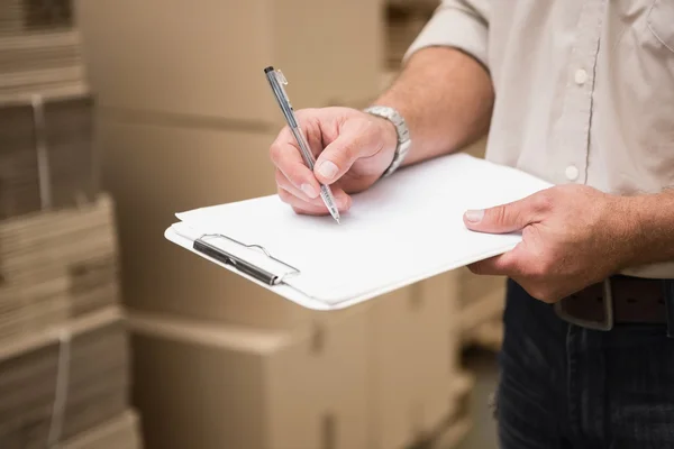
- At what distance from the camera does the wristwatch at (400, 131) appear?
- 110.7 centimetres.
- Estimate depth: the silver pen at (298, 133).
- 102.5 centimetres.
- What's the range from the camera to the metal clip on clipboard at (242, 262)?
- 94.3 centimetres.
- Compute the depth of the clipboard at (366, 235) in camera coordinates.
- 100.3 centimetres.
